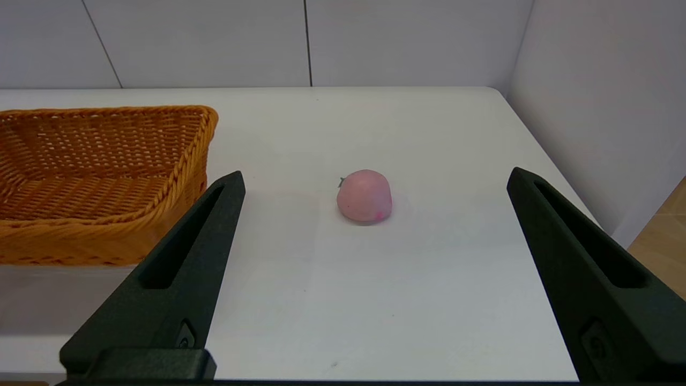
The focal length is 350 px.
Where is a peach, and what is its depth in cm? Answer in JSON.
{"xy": [364, 195], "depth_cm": 38.1}
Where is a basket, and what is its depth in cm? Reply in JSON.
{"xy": [106, 177], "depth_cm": 47.1}
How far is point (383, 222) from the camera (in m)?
0.409
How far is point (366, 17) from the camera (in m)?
0.631
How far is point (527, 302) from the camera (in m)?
0.320
